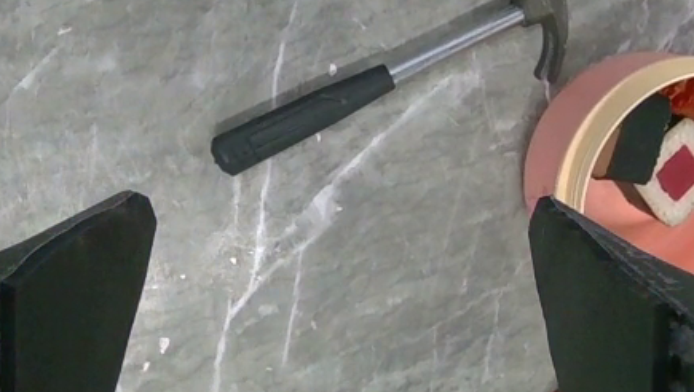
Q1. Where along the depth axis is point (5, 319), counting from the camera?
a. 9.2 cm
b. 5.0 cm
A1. a.

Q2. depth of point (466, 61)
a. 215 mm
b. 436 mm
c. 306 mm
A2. c.

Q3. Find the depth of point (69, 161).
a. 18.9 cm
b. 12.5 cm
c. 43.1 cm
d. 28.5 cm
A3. d.

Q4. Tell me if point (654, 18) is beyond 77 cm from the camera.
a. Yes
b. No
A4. b.

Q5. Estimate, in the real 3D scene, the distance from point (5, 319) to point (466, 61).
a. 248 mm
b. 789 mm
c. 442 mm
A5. a.

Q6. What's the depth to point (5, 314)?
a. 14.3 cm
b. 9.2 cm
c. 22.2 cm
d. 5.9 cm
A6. b.

